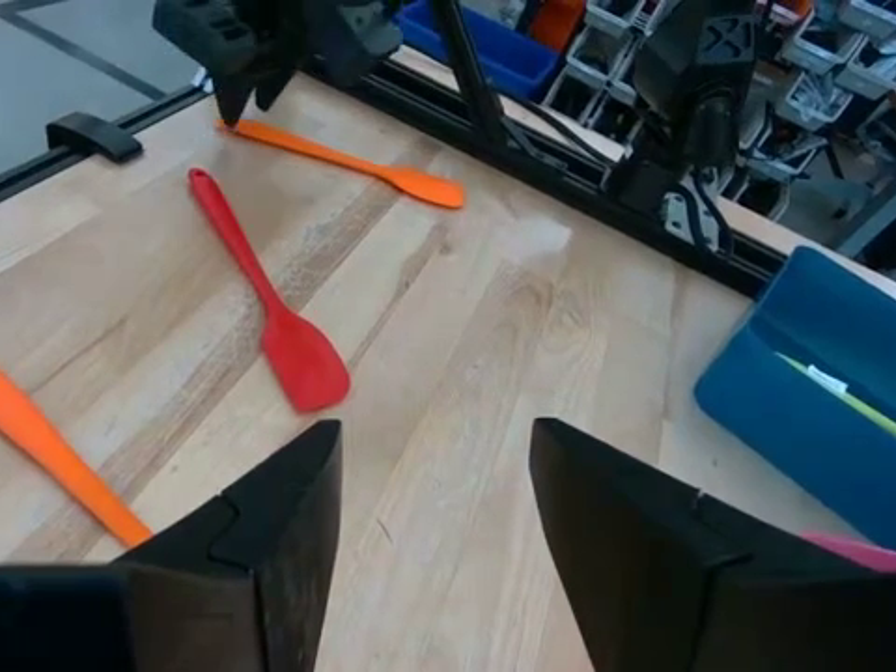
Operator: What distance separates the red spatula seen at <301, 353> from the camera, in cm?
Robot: 34.1 centimeters
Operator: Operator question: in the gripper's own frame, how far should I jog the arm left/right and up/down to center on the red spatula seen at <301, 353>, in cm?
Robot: 5.3 centimeters left, 7.1 centimeters down
